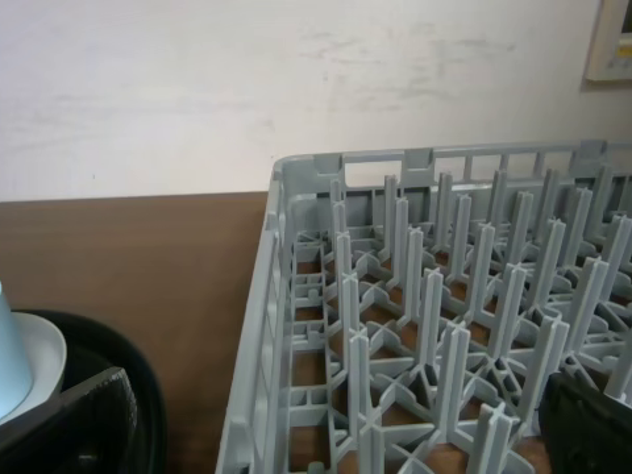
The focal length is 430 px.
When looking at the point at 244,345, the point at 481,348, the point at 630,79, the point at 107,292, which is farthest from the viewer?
the point at 630,79

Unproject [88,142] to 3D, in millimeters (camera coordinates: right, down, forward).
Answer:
(-319, -133, 612)

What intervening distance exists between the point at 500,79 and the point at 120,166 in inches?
21.34

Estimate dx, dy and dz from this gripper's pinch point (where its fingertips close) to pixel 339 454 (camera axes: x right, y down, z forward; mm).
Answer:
(9, 91, 151)

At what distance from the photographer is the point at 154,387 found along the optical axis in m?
0.296

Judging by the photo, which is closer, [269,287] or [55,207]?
[269,287]

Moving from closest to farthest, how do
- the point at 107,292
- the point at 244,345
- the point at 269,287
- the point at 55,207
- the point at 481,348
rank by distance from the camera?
1. the point at 244,345
2. the point at 269,287
3. the point at 481,348
4. the point at 107,292
5. the point at 55,207

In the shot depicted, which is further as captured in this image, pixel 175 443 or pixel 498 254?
pixel 498 254

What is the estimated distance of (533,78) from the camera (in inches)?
21.48

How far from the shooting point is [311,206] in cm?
46.5

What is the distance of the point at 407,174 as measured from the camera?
45.7 centimetres

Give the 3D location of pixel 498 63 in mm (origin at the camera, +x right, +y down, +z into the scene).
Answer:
(236, -224, 539)

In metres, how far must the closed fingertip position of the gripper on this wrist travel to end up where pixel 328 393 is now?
0.198

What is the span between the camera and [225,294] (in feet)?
1.390

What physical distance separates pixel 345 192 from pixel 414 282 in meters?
0.172

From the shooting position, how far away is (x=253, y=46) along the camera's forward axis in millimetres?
540

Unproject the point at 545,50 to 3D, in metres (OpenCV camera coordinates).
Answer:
(0.294, -0.238, 0.529)

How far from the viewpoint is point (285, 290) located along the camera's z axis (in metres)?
0.329

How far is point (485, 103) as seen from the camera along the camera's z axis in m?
0.564

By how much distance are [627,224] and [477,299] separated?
0.406ft

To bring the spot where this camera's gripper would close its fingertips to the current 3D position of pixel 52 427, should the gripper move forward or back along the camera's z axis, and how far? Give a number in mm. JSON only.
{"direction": "back", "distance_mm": 24}

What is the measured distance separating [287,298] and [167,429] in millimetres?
126

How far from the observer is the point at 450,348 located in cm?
22.1

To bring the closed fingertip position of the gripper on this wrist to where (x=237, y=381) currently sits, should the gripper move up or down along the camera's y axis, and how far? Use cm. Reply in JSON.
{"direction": "down", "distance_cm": 2.9}

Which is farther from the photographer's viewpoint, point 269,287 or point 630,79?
point 630,79

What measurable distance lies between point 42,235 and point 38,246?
34 millimetres

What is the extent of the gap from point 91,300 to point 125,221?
0.565 feet
